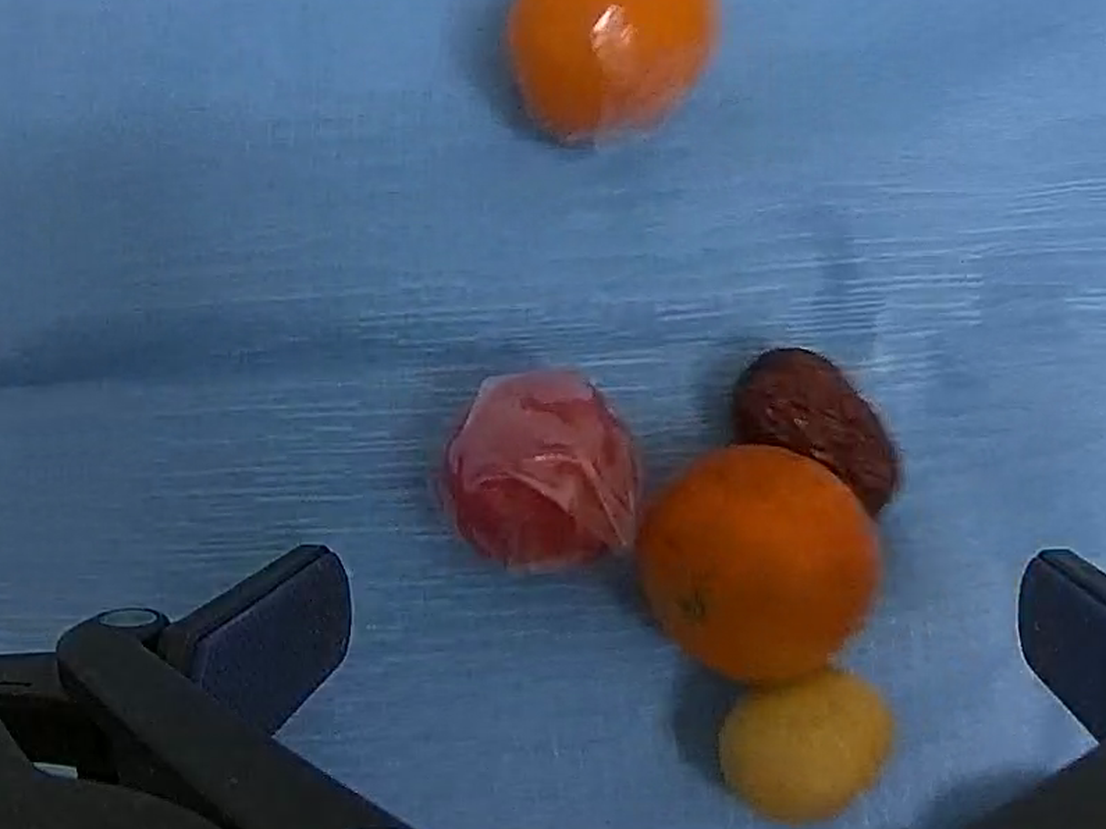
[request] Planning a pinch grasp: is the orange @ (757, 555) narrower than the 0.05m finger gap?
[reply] Yes
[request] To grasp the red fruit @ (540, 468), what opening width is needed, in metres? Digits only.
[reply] 0.030
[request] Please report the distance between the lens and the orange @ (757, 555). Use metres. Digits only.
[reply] 0.147
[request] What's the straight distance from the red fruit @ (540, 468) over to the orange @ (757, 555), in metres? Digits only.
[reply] 0.035
